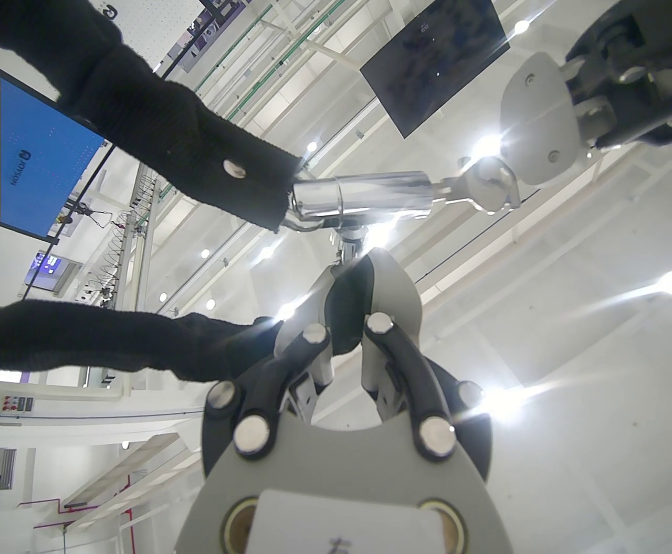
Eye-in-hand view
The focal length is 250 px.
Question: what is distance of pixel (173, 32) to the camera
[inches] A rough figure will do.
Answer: roughly 75 inches

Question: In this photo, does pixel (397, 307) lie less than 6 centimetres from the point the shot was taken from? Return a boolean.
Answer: false

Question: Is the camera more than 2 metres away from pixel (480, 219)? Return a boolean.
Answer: true

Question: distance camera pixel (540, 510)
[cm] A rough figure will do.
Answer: roughly 297 centimetres

